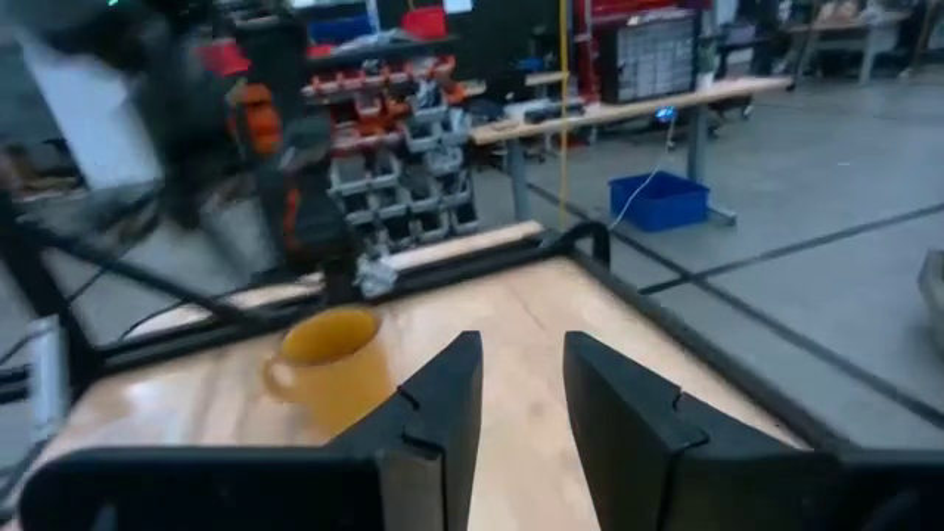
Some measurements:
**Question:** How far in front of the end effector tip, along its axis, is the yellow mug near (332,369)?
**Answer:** 298 millimetres

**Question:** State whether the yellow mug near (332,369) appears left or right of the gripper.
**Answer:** Left

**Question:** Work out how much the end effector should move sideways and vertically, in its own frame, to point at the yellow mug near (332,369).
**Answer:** Left: 145 millimetres and down: 193 millimetres

